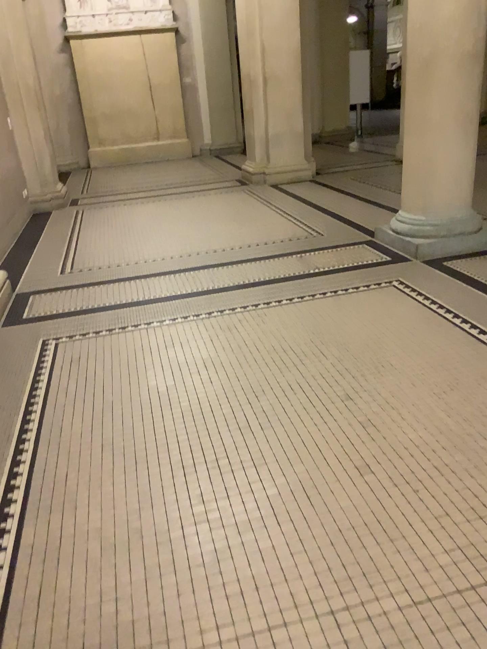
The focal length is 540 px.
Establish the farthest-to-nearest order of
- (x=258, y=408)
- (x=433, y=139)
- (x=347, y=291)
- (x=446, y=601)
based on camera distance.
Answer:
(x=433, y=139) > (x=347, y=291) > (x=258, y=408) > (x=446, y=601)

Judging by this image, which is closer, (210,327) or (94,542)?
(94,542)

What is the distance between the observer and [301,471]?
6.59 feet

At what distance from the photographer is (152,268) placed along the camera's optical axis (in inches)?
176

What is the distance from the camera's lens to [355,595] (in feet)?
4.95

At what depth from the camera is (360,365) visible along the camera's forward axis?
273cm

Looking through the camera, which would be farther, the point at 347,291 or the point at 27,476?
the point at 347,291

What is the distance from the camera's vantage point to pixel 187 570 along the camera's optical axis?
1641 mm

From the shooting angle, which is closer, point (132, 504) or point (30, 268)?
point (132, 504)

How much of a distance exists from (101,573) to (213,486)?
0.48 metres

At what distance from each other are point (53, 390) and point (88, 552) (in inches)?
47.5

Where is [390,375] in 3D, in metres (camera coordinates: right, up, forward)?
(0.72, -0.28, 2.62)

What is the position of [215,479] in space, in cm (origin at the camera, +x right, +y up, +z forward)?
(-10, -60, 201)

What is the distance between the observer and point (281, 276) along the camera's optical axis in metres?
4.09

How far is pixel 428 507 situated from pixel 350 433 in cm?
47

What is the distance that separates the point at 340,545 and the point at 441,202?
322 centimetres

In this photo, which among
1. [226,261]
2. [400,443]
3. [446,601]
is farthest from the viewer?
[226,261]

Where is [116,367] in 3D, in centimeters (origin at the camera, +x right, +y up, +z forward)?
(-69, -27, 296)

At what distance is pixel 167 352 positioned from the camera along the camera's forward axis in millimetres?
3098

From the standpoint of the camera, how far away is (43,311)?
3.84 m

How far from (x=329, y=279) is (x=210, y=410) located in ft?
5.94

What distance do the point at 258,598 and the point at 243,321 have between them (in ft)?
6.62

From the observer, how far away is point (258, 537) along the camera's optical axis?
173cm
